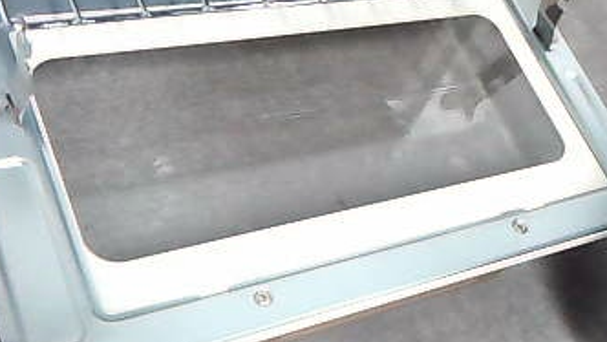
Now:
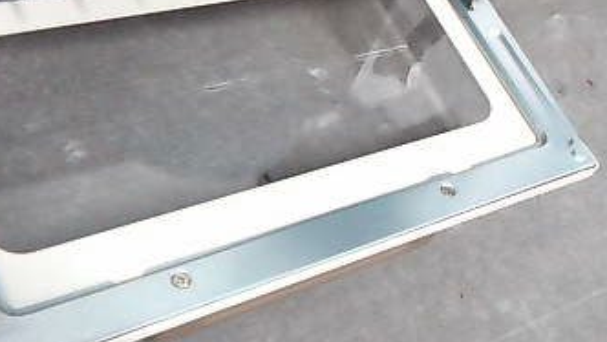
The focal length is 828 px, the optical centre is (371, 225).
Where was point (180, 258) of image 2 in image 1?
[262, 277]
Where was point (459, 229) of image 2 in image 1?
[529, 266]
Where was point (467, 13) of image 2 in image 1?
[544, 54]
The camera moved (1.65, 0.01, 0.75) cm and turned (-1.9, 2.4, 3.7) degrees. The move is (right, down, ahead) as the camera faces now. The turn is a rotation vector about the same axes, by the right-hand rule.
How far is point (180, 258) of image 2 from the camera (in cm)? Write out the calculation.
Match in image 1: (262, 277)
Lens distortion: small
With the camera's turn undone = (262, 277) rotated by (1.9, -2.4, -3.7) degrees = (229, 258)
Shift in x = 229 − 180 = 49 px
Pixels from centre = 229 − 371 = -142 px
Depth = (focal length × move right − pixels from centre × move ahead) ÷ shift = (828 × 1.65 − (-142) × 0.75) ÷ 49 = (1366.2 − (-106.5)) ÷ 49 = 1472.7 ÷ 49 = 30.1 cm
